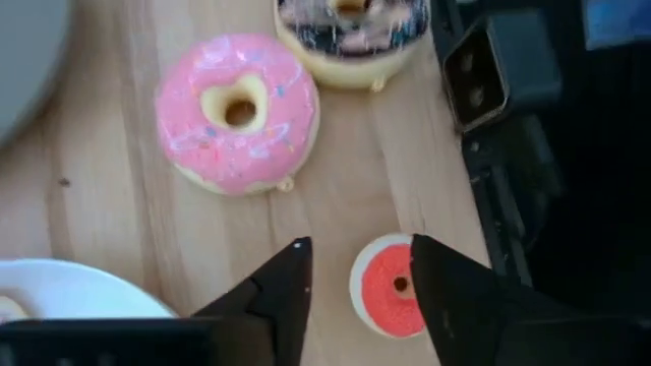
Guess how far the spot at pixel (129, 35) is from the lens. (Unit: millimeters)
roughly 194 mm
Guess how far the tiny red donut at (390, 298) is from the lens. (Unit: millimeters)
roughly 158 mm
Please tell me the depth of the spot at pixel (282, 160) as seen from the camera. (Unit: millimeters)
roughly 158 mm
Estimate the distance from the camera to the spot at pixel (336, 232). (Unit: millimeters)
roughly 182 mm
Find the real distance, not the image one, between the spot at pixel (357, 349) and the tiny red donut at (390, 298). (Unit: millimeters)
roughly 40 mm
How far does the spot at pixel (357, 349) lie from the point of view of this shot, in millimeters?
roughly 174 mm
